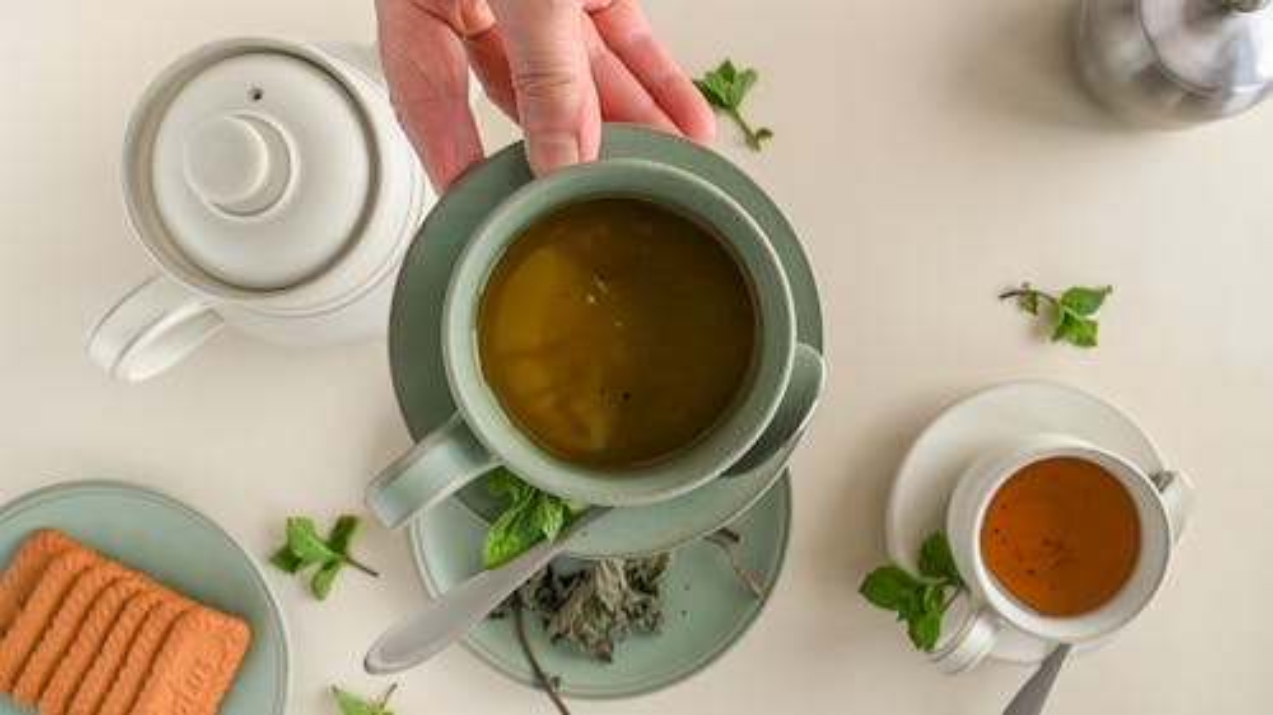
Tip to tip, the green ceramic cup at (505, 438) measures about 0.139 meters.
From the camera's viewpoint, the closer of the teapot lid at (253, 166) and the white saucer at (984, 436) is the teapot lid.
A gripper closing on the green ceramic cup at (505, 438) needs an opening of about 0.098 meters.
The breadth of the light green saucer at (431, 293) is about 0.137 meters.
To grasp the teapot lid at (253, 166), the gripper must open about 0.086 meters.
